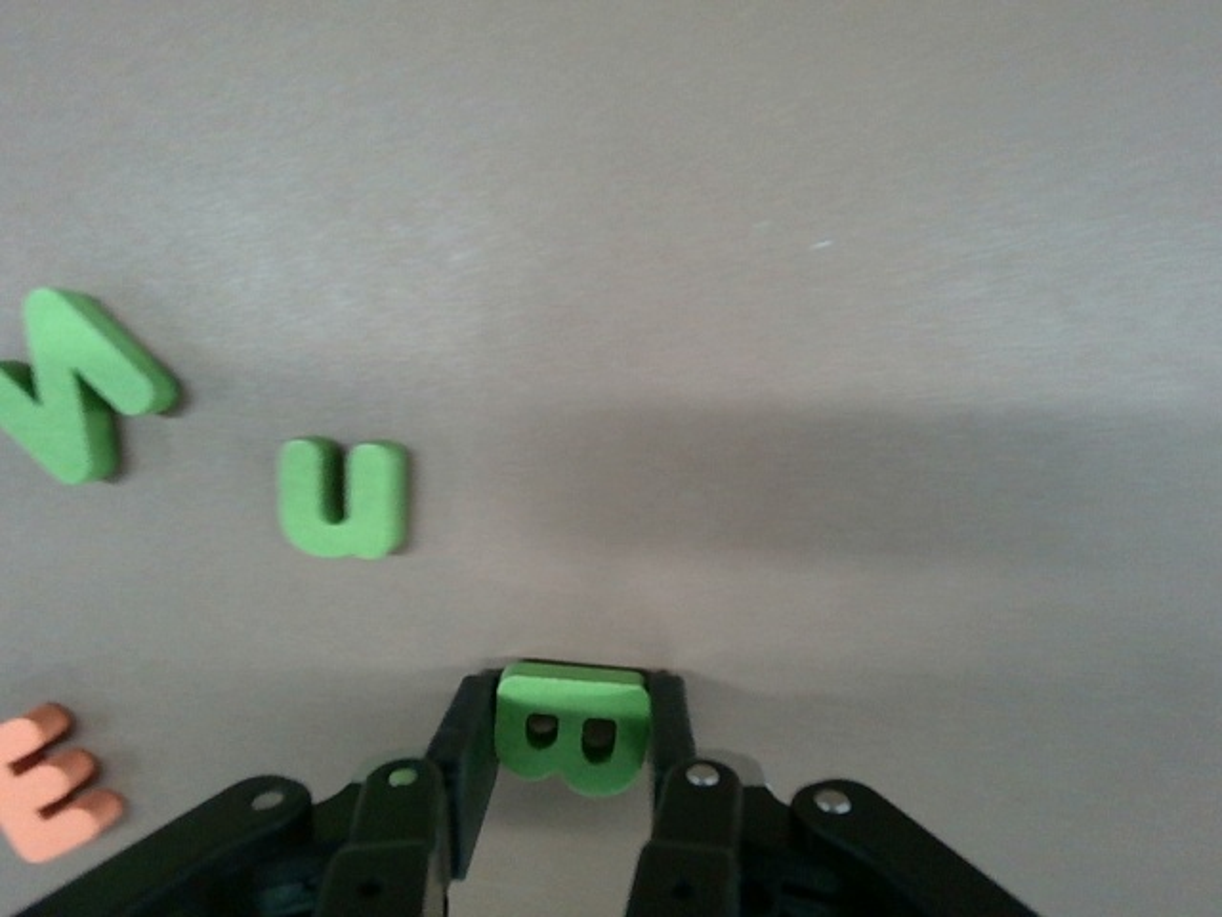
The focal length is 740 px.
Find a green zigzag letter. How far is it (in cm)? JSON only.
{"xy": [75, 405], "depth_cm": 14.9}
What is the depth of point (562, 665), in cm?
16.0
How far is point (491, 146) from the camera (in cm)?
14.6
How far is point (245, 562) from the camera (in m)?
0.16
